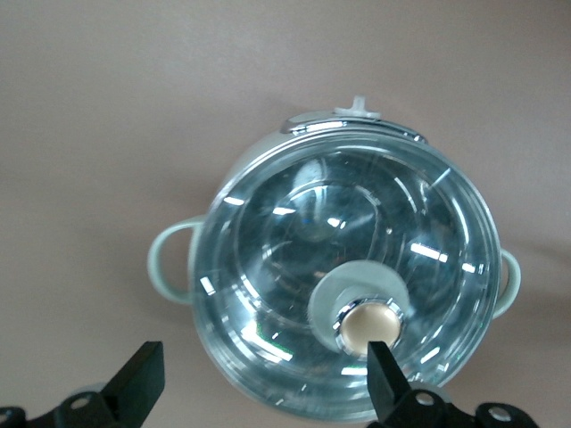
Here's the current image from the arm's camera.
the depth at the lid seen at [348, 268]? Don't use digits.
two hundred twenty-four millimetres
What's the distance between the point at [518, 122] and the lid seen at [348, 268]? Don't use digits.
three hundred three millimetres
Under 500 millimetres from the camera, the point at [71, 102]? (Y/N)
Y
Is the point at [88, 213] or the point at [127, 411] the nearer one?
the point at [127, 411]
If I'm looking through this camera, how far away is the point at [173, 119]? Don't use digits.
three hundred fifty-eight millimetres
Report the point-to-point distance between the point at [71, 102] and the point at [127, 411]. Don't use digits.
three hundred thirty-eight millimetres
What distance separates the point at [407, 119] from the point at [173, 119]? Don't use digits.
two hundred forty-nine millimetres
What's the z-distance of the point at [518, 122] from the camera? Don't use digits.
three hundred eighty-two millimetres
